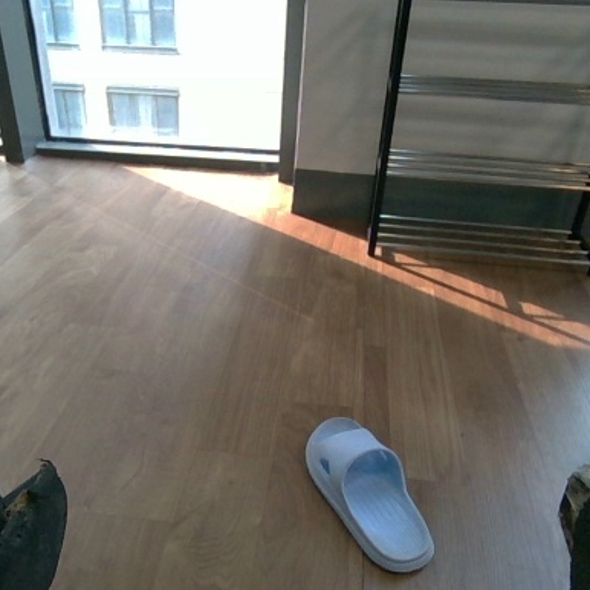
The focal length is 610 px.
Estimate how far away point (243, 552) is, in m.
0.70
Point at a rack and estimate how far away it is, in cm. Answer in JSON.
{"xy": [561, 245], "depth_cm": 140.8}
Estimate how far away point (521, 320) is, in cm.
113.0
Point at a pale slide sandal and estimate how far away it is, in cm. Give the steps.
Location: (356, 473)
Edges: (322, 423), (423, 564)
Apparent size = √((423 − 322)² + (564 − 423)²) = 173 px
True size ≈ 22.3 cm
Depth = focal length × true size ÷ apparent size = 610 × 22.3 ÷ 173 = 78.6 cm
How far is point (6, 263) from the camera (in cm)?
129.7
